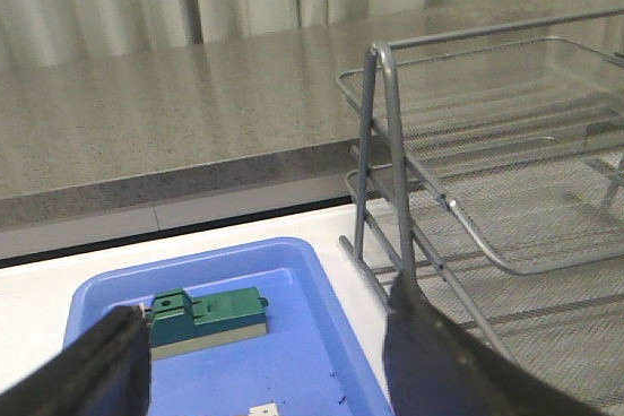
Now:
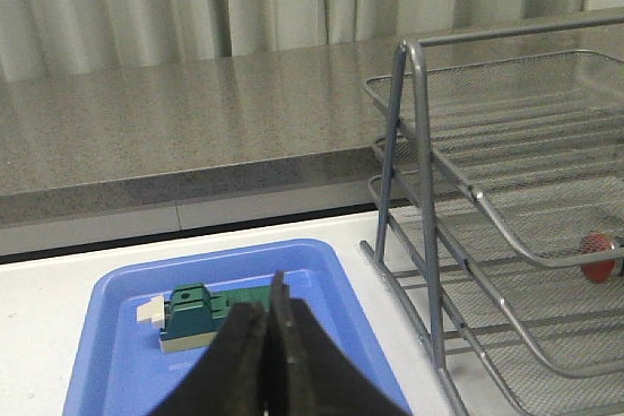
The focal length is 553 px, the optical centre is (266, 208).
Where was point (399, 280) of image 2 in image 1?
[378, 277]
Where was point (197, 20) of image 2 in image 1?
[166, 8]
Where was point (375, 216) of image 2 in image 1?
[353, 210]
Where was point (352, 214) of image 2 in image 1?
[330, 207]
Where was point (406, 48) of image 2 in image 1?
[376, 51]
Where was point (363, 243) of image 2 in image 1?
[342, 238]
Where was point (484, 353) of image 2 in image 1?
hidden
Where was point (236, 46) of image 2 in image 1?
[208, 32]
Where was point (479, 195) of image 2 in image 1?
[452, 203]
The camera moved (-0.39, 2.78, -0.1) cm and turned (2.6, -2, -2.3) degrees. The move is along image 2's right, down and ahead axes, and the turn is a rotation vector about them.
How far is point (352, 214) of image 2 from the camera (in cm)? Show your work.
In image 1: (330, 207)
Lens distortion: small
Corrected for the turn = (330, 207) rotated by (-2.6, 2, 2.3) degrees = (349, 235)
Parallax in y = 235 − 214 = 21 px
Pixels from centre = 235 − 208 = 27 px
Depth = (focal length × move down − pixels from centre × move ahead) ÷ parallax = (553 × 2.78 − 27 × (-0.1)) ÷ 21 = (1537.34 − (-2.7)) ÷ 21 = 1540.04 ÷ 21 = 73.3 cm
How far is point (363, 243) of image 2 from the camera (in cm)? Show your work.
In image 1: (342, 238)
Lens distortion: small
Corrected for the turn = (342, 238) rotated by (-2.6, 2, 2.3) degrees = (360, 267)
Parallax in y = 267 − 243 = 24 px
Pixels from centre = 267 − 208 = 59 px
Depth = (focal length × move down − pixels from centre × move ahead) ÷ parallax = (553 × 2.78 − 59 × (-0.1)) ÷ 24 = (1537.34 − (-5.9)) ÷ 24 = 1543.24 ÷ 24 = 64.3 cm
